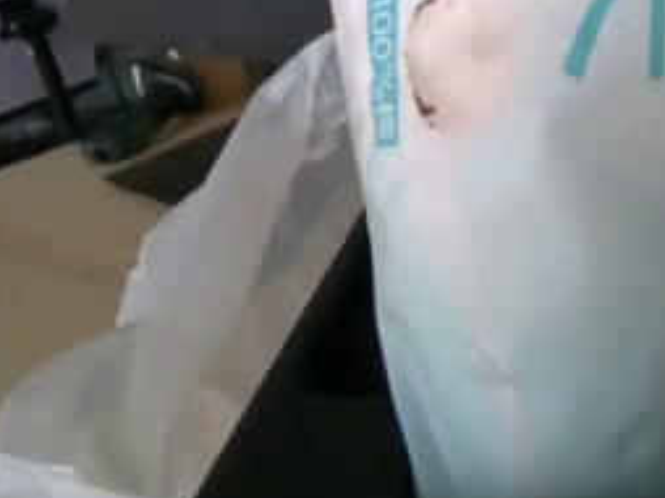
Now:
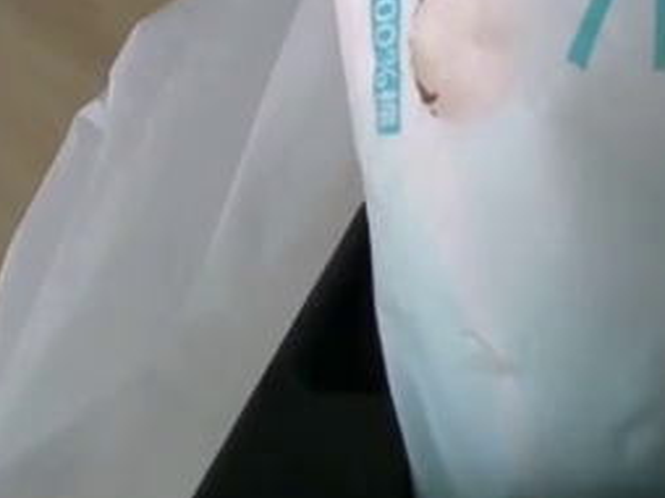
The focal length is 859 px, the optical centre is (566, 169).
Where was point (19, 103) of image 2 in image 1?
[31, 303]
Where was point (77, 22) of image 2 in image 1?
[48, 252]
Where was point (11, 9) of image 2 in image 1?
out of view
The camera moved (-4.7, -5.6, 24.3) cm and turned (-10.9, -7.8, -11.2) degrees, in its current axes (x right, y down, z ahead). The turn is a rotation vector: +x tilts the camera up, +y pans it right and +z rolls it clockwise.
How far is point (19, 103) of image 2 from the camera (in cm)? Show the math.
In image 1: (31, 303)
Lens distortion: small
Corrected for the turn = (31, 303) rotated by (10.9, 7.8, 11.2) degrees = (182, 48)
Parallax in x = 182 − 19 = 163 px
Pixels from centre = 182 − 566 = -384 px
Depth = (focal length × move right − pixels from centre × move ahead) ÷ parallax = (859 × (-4.7) − (-384) × 24.3) ÷ 163 = (-4037.3 − (-9331.2)) ÷ 163 = 5293.9 ÷ 163 = 32.5 cm
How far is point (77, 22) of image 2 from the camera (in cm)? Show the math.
In image 1: (48, 252)
Lens distortion: small
Corrected for the turn = (48, 252) rotated by (10.9, 7.8, 11.2) degrees = (201, 3)
Parallax in x = 201 − 77 = 124 px
Pixels from centre = 201 − 566 = -365 px
Depth = (focal length × move right − pixels from centre × move ahead) ÷ parallax = (859 × (-4.7) − (-365) × 24.3) ÷ 124 = (-4037.3 − (-8869.5)) ÷ 124 = 4832.2 ÷ 124 = 39.0 cm
